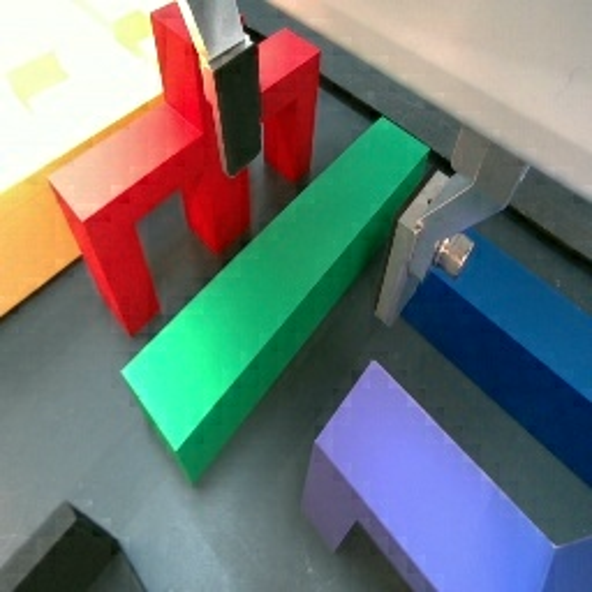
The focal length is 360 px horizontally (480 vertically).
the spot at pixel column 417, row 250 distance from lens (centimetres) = 10.6
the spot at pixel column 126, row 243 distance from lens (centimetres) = 16.7
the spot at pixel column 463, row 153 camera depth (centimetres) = 9.3
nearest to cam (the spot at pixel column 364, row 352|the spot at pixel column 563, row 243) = spot at pixel column 364, row 352
